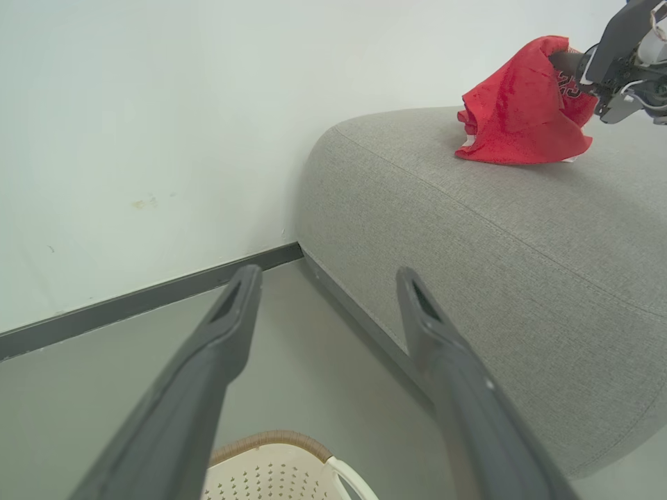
Query: What's the z-distance of the seat at [504, 228] from the camera?
Result: ~358 mm.
Query: Which would the camera see as farther away: the spot at [423, 348] or the wall at [87, 138]?
Result: The wall at [87, 138].
Query: How far back from the spot at [511, 119] is the spot at [328, 206] along the optical axis?
Result: ~131 mm.
Query: Looking at this photo, what's the depth of the jersey at [520, 104]?
Result: ~396 mm.
Query: nearer the camera? the spot at [583, 96] or the spot at [31, 112]
Result: The spot at [31, 112].
Query: Am I right that the spot at [81, 299] is closer to the camera than the spot at [594, 362], or not?
Result: Nope.
